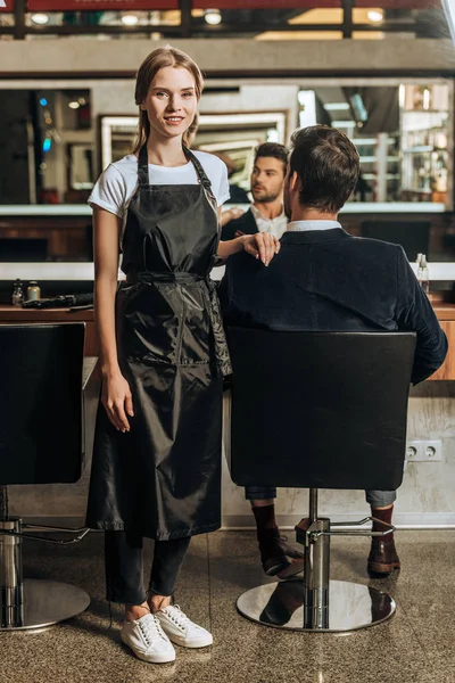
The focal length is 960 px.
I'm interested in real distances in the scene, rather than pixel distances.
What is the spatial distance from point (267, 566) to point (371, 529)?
553 millimetres

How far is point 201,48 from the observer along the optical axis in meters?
4.40

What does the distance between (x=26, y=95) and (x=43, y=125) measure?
15 cm

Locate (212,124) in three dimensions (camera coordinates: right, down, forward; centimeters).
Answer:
(-7, -96, 423)

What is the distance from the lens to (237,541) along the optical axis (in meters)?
3.80

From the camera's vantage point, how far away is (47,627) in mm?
2889

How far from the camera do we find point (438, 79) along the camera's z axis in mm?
4297

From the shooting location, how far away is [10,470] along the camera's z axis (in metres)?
2.72

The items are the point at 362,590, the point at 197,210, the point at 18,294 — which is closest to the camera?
the point at 197,210

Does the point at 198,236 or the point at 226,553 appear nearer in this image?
the point at 198,236

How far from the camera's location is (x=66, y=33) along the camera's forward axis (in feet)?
14.3

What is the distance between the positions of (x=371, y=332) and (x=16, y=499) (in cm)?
200

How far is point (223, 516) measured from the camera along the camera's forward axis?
3955 mm

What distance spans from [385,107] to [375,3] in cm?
52

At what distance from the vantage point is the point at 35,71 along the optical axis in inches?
170

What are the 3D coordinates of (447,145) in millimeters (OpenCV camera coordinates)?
(1004, -895, 4379)

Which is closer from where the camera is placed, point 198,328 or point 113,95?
point 198,328

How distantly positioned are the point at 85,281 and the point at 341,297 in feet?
5.87

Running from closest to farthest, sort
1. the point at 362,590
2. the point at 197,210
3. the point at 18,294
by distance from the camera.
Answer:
the point at 197,210, the point at 362,590, the point at 18,294

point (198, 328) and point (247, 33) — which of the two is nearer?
point (198, 328)

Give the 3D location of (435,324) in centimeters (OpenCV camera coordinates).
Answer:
(60, -5, 278)

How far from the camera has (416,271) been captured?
4.13 metres

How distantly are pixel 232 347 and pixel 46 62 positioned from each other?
2293 mm
